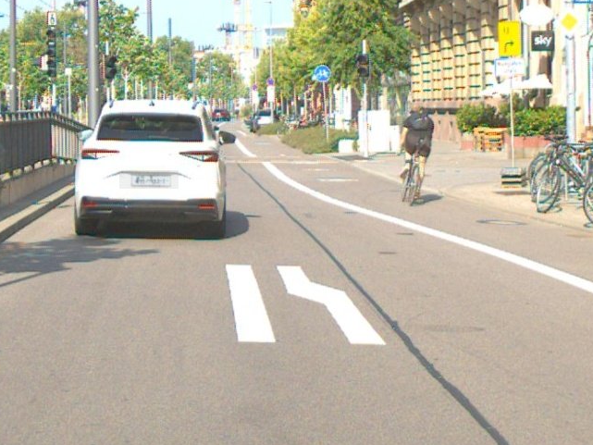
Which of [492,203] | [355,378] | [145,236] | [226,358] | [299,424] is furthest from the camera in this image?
[492,203]

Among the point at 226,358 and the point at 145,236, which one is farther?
the point at 145,236

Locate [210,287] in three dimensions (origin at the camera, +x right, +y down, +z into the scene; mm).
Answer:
(-746, 532, 12983)

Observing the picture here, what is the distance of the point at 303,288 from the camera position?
42.8ft

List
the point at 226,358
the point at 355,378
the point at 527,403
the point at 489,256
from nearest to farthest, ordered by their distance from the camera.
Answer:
the point at 527,403, the point at 355,378, the point at 226,358, the point at 489,256

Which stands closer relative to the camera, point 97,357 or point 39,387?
point 39,387

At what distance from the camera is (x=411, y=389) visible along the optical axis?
27.8 feet

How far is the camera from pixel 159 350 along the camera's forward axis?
31.4 feet

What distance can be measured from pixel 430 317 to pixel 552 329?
968mm

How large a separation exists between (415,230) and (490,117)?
31.2 meters

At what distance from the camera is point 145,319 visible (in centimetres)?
1091

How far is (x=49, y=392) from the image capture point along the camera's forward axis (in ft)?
26.8

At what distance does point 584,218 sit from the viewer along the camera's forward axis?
21600 mm

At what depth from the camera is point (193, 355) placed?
9412 mm

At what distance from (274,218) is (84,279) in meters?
7.70

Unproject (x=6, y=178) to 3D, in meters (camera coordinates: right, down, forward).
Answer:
(-4.05, -0.58, 20.62)

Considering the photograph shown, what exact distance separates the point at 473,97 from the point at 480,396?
50273 mm

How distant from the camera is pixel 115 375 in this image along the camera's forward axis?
867 cm

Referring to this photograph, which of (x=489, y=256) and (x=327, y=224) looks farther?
(x=327, y=224)

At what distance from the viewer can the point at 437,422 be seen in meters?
7.60

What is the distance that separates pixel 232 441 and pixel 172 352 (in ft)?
7.67

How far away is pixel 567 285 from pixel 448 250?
3162mm

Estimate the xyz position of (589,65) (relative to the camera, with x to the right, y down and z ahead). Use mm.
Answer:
(8292, -4261, 42774)
